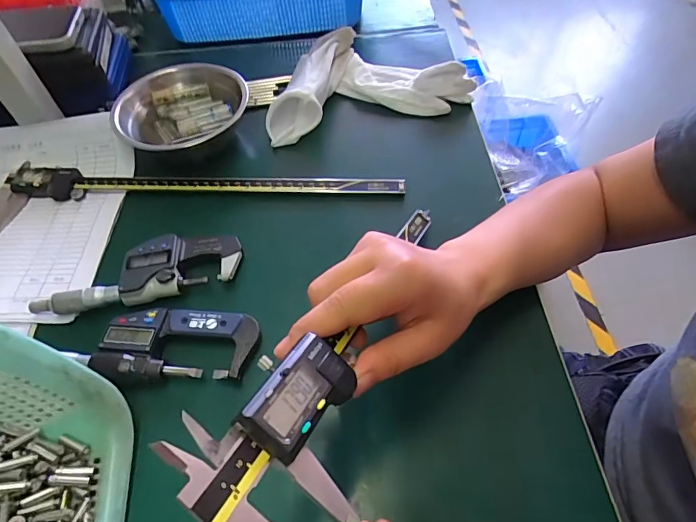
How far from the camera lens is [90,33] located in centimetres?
45.9

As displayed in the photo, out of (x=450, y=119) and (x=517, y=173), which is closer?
(x=450, y=119)

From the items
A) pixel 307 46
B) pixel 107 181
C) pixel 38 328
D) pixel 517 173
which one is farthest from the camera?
pixel 517 173

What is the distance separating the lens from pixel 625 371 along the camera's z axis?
0.42 m

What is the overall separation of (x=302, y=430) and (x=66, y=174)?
376 millimetres

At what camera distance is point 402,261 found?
0.23 meters

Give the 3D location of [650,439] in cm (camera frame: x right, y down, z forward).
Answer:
(22.1, 13.1, 32.9)

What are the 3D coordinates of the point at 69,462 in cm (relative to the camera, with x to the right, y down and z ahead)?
(-17.3, 12.5, 27.9)

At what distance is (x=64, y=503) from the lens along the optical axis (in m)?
0.27

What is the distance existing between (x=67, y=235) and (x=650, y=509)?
507 mm

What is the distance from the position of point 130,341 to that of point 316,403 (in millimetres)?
189

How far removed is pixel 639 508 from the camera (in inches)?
12.49

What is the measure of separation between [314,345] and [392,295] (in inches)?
1.83

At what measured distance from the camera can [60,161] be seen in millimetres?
448

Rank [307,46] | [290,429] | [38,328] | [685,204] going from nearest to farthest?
[290,429] → [685,204] → [38,328] → [307,46]

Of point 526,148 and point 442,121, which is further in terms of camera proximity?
point 526,148

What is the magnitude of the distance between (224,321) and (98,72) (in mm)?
310

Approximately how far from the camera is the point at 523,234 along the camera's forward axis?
31.6 cm

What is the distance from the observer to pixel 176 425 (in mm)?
310

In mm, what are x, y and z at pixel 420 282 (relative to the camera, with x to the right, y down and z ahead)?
(37, 11, 233)

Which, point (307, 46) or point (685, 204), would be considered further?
point (307, 46)

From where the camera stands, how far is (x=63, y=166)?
448mm

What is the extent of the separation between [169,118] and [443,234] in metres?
0.30
